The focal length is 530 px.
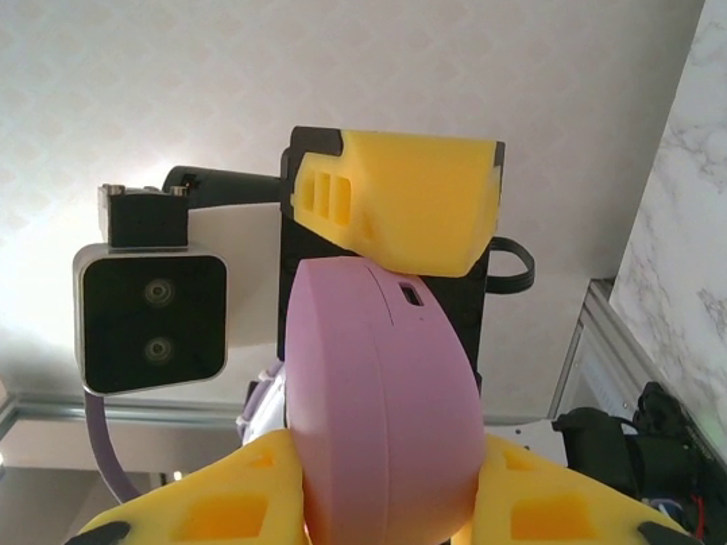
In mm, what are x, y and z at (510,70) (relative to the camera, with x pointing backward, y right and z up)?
(-647, 182, 251)

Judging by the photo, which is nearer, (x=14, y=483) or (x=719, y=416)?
(x=719, y=416)

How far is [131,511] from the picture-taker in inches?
2.65

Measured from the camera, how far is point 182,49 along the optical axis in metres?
0.627

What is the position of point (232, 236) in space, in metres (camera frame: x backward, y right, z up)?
(-0.178, -0.043, 0.012)

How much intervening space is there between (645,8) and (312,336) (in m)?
0.715

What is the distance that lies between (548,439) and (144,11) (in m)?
0.642

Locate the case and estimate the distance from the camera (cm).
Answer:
[370,391], 7.4 cm

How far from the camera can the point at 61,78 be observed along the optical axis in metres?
0.641

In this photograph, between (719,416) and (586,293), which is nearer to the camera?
(719,416)

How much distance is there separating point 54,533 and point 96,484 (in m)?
0.318

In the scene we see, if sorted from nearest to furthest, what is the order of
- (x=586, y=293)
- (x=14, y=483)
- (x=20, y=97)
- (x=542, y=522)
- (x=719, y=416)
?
1. (x=542, y=522)
2. (x=719, y=416)
3. (x=20, y=97)
4. (x=586, y=293)
5. (x=14, y=483)

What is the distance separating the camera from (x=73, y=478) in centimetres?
320.4

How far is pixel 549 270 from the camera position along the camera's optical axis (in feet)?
2.574

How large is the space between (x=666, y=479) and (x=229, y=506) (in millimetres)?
564

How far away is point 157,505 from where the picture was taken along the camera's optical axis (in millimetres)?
69

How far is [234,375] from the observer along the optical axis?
0.886 meters

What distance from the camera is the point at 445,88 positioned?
655 mm
